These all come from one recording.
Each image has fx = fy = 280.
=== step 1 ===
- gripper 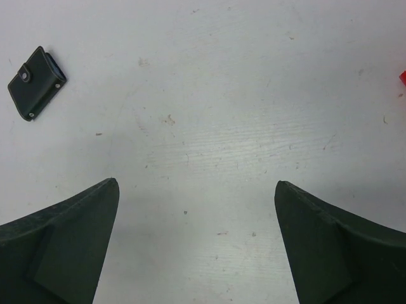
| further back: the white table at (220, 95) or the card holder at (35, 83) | the card holder |
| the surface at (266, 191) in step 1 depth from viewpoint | 33.2 cm |
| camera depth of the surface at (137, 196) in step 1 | 39.9 cm |
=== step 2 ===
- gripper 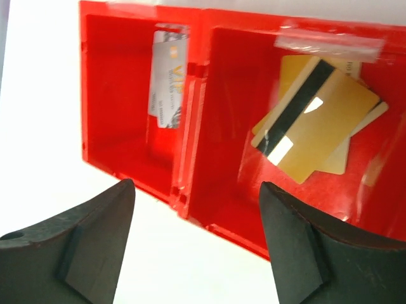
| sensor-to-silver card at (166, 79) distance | 27.9 cm |
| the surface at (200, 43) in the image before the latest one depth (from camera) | 36.9 cm |
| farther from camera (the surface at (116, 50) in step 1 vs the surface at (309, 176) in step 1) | the surface at (116, 50) in step 1 |
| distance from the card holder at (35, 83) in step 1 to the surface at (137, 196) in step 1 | 26.3 cm |
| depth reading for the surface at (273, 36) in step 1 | 33.4 cm |
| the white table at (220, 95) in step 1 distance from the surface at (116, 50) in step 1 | 18.7 cm |
